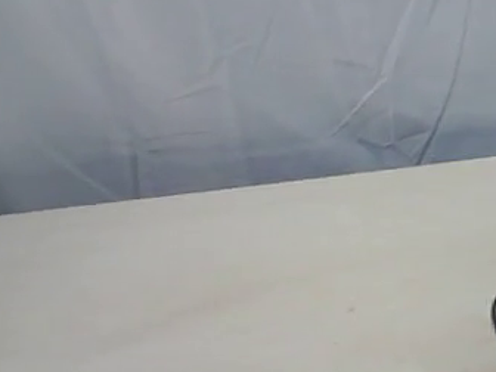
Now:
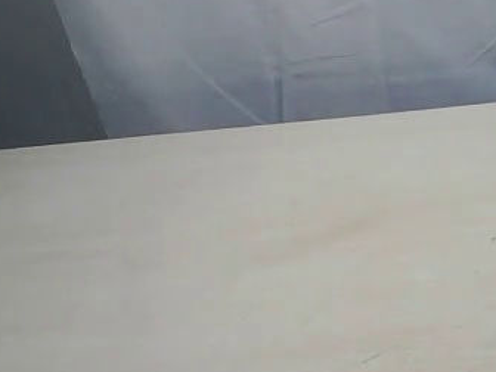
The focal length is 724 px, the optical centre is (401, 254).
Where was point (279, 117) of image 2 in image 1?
[136, 193]
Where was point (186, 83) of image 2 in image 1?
[33, 162]
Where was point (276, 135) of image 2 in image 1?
[131, 213]
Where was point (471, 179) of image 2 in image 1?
[330, 251]
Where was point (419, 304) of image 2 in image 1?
out of view
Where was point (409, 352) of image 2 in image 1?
out of view
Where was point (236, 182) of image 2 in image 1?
[87, 264]
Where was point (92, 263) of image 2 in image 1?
out of view
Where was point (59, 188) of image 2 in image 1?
out of view
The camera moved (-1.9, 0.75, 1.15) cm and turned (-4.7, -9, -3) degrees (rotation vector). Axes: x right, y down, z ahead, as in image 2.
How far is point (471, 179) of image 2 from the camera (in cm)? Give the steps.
Same point in image 1: (330, 251)
Lens distortion: small
Corrected for the turn = (330, 251) rotated by (4.7, 9, 3) degrees = (446, 191)
Parallax in x = 446 - 471 = -25 px
Pixels from centre = 446 - 401 = 45 px
Depth = (focal length · move right - pixels from centre · move ahead) / parallax = (724 · (-1.9) - 45 · 1.15) / (-25) = (-1375.6 - 51.75) / (-25) = -1427.35 / (-25) = 57.1 cm
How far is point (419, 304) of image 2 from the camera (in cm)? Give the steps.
Same point in image 1: out of view, so can't triangulate
Estimated depth ≈ 43.8 cm
